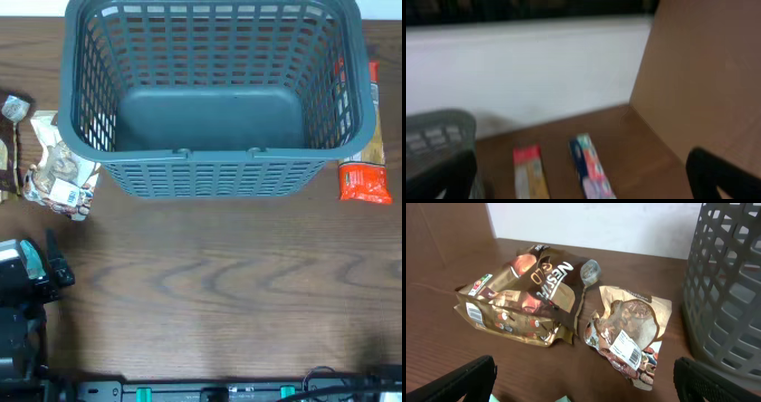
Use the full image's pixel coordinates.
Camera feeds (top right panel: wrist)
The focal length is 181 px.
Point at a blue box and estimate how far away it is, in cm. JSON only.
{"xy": [589, 166], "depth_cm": 53.8}
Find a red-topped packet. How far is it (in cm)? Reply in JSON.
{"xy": [529, 171], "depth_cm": 53.4}
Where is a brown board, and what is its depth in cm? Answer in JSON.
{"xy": [705, 77], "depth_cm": 50.2}
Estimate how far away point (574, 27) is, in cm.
54.6
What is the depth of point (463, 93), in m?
0.539
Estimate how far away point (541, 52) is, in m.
0.551
